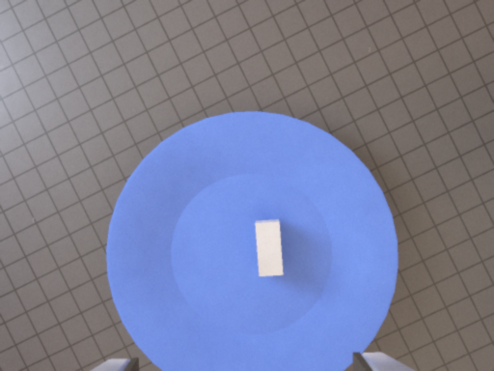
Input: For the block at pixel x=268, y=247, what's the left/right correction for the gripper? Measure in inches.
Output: Right by 0.9 inches
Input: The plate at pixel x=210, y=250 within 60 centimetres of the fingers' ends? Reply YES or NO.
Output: YES
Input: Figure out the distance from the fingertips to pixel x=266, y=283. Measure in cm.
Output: About 29.5 centimetres
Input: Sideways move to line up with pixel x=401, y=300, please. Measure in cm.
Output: Right by 15.0 centimetres
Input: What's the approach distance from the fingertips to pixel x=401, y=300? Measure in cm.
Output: About 29.0 centimetres
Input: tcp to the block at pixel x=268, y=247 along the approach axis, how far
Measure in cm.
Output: About 26.9 centimetres
